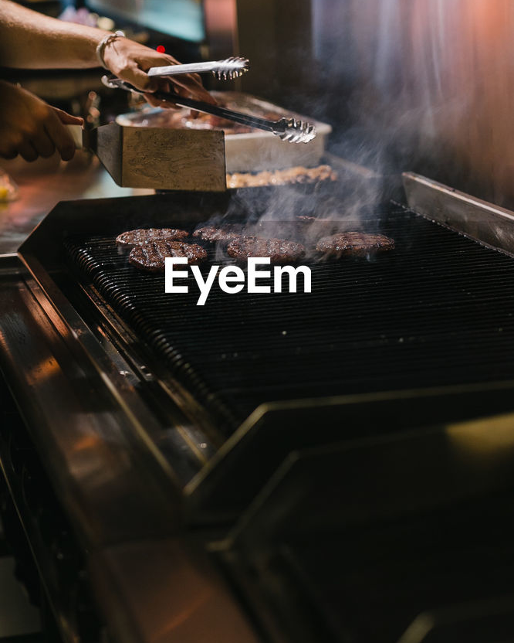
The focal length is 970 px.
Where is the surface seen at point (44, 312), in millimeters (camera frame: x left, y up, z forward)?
(383, 16, 1738)

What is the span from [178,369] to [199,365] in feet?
0.13

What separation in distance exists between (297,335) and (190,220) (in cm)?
84

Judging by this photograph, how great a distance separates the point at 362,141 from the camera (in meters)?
2.85

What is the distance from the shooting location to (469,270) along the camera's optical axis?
175cm

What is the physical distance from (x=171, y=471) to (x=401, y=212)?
129 centimetres

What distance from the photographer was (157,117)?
8.58 feet

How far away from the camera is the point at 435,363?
127 centimetres

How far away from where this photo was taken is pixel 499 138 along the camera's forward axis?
2180 millimetres

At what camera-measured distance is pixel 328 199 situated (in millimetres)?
2272

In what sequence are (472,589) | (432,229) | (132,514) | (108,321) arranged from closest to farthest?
1. (472,589)
2. (132,514)
3. (108,321)
4. (432,229)

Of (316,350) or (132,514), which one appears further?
(316,350)

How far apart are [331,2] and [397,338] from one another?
1850mm

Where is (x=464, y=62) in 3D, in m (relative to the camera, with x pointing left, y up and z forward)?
(-0.50, 0.62, 2.28)

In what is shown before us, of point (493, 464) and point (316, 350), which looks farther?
point (316, 350)

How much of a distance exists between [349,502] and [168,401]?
45cm

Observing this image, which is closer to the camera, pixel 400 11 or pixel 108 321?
pixel 108 321

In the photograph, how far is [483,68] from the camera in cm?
221

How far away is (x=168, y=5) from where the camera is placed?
6.18 m

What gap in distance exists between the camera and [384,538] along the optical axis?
3.00 feet

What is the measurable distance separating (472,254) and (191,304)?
1.96 ft

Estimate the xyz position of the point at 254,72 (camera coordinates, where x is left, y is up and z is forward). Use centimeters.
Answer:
(1, 85, 327)

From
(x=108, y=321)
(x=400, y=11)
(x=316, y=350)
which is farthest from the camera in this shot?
(x=400, y=11)
